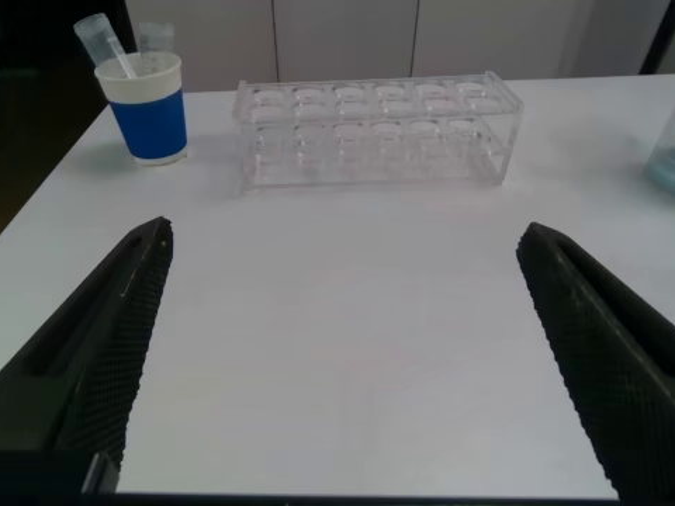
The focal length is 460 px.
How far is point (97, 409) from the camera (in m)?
0.076
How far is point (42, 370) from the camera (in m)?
0.074
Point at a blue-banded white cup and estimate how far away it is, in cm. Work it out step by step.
Location: (146, 96)
Edge pixels: (113, 112), (183, 106)
Apparent size = √((183 − 113)² + (112 − 106)²) = 70 px
Real size ≈ 6.4 cm
Distance = focal length × real size / apparent size = 460 × 6.4 / 70 = 42.1 cm
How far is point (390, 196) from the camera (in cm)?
40.0
